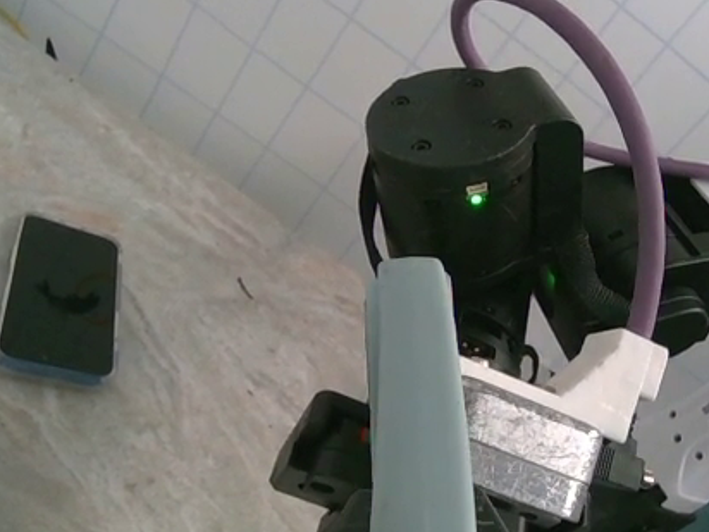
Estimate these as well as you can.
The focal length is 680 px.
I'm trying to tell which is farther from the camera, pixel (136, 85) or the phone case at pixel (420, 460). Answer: Pixel (136, 85).
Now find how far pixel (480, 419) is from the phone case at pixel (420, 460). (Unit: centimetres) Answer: Around 8.8 centimetres.
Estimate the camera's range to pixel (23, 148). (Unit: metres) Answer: Around 0.589 metres.
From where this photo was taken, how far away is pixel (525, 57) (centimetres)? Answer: Around 67.9 centimetres.
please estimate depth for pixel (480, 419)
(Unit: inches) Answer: Around 6.2 inches.
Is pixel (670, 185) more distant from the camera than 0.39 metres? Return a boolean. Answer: False
